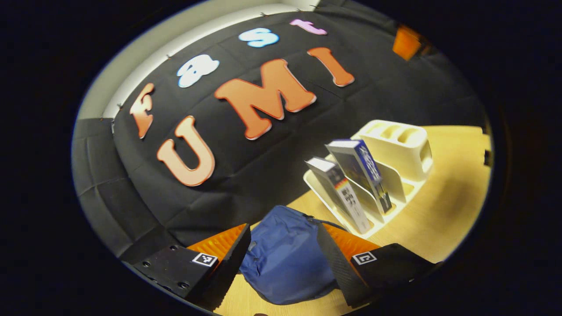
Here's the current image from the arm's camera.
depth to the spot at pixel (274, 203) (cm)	70.5
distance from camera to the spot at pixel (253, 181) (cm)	66.1
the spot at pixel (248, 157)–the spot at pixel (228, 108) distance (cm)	27.1
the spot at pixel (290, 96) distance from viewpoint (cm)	57.2
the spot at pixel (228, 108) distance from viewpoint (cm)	54.6
